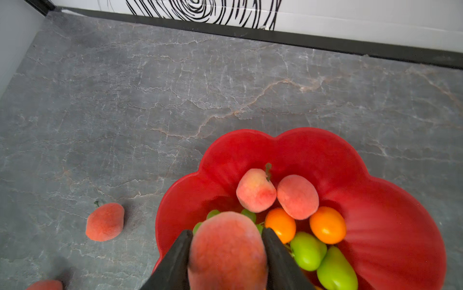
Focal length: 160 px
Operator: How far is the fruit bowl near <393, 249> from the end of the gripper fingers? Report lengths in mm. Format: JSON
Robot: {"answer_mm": 156}
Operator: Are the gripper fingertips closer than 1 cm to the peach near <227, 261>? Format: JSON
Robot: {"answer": false}
